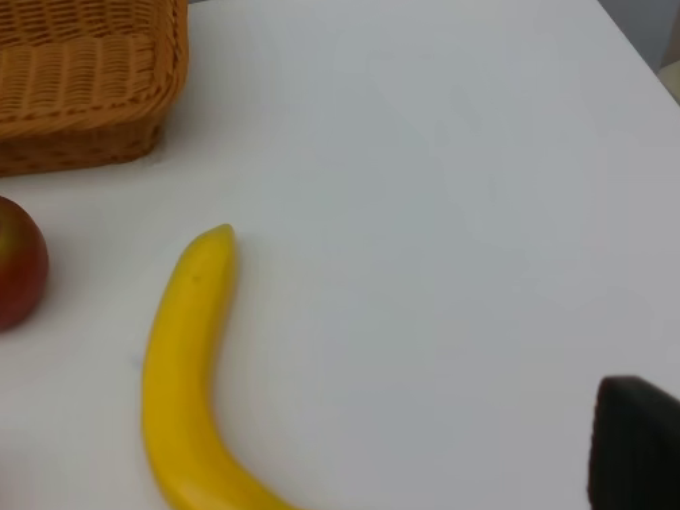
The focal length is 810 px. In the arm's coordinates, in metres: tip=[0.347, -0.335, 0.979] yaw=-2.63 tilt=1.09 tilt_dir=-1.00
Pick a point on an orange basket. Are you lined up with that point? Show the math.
Orange basket: pixel (7, 136)
Going straight down, the gripper lands: below the image
Offset right in the image ≈ -0.176 m
Offset up in the image ≈ 0.291 m
Image right, in the arm's axes = (cos(yaw), sin(yaw)) = (cos(-2.63), sin(-2.63)) = (-0.872, -0.490)
Image up, in the arm's axes = (-sin(yaw), cos(yaw)) = (0.490, -0.872)
Move = offset right × image right + offset up × image up = -0.176 × (-0.872, -0.490) + 0.291 × (0.490, -0.872) = (0.296, -0.168) m
Goal = tip + move = (0.347, -0.335) + (0.296, -0.168) = (0.643, -0.503) m
Length of the move = √(0.296² + (-0.168)²) = 0.340 m
Lined up (within 0.02 m)? 0.340 ≥ 0.02, so no
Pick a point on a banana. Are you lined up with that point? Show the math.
Banana: pixel (188, 389)
Going straight down, the gripper lands: below the image
Offset right in the image ≈ -0.067 m
Offset up in the image ≈ 0.135 m
Image right, in the arm's axes = (cos(yaw), sin(yaw)) = (cos(-2.63), sin(-2.63)) = (-0.872, -0.490)
Image up, in the arm's axes = (-sin(yaw), cos(yaw)) = (0.490, -0.872)
Move = offset right × image right + offset up × image up = -0.067 × (-0.872, -0.490) + 0.135 × (0.490, -0.872) = (0.125, -0.085) m
Goal = tip + move = (0.347, -0.335) + (0.125, -0.085) = (0.472, -0.420) m
Length of the move = √(0.125² + (-0.085)²) = 0.151 m
Lined up (within 0.02 m)? 0.151 ≥ 0.02, so no
